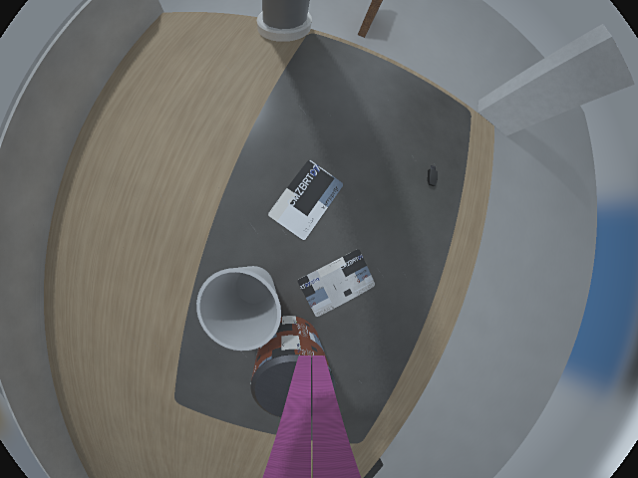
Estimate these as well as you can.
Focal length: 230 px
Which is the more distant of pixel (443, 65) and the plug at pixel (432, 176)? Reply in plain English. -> I think pixel (443, 65).
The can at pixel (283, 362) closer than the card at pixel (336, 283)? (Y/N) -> Y.
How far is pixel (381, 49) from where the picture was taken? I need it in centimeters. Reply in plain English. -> About 128.8 cm from the camera.
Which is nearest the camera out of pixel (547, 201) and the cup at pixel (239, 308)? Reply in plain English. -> That would be the cup at pixel (239, 308).
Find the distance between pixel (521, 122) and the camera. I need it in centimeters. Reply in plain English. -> It's 120.6 cm away.
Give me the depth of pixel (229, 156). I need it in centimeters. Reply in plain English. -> About 26.7 cm from the camera.
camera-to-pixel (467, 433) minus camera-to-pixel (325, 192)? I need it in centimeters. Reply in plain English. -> Roughly 116.6 cm farther from the camera.
